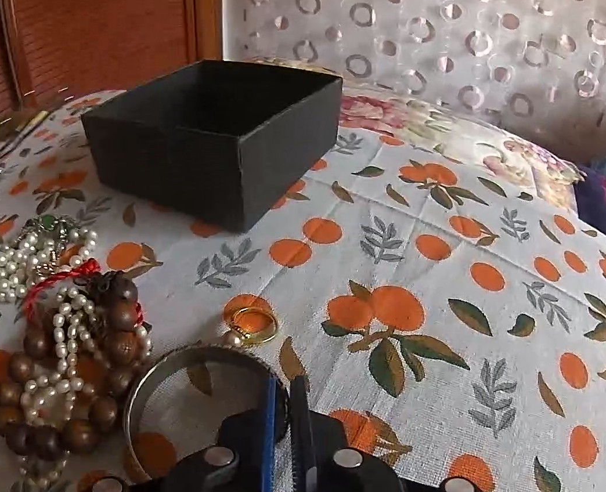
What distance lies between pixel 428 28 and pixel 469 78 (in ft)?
1.133

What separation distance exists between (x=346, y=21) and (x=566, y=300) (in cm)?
204.1

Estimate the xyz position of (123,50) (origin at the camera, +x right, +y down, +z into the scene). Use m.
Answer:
(-0.540, -0.642, 0.904)

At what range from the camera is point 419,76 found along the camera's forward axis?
69.79 inches

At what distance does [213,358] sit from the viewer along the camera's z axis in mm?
132

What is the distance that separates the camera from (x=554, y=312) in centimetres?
16.3

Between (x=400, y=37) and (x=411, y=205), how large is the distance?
1904mm

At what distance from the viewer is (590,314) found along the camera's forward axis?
0.163 metres

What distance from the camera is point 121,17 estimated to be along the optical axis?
0.833 meters

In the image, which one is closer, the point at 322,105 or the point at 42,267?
the point at 42,267

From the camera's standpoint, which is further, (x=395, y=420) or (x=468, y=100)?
(x=468, y=100)

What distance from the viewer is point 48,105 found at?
2.404 ft

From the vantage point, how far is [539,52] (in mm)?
1357

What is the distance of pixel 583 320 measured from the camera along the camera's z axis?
16.0cm

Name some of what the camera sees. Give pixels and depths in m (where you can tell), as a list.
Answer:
- orange-print cloth (488, 343): 0.146 m
- silver bangle (192, 372)
- box (215, 140): 0.153 m
- gold ring (256, 322)

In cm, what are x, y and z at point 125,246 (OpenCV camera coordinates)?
(-9.7, -0.2, 18.0)

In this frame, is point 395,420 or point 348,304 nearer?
point 395,420

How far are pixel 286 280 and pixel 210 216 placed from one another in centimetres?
5.8
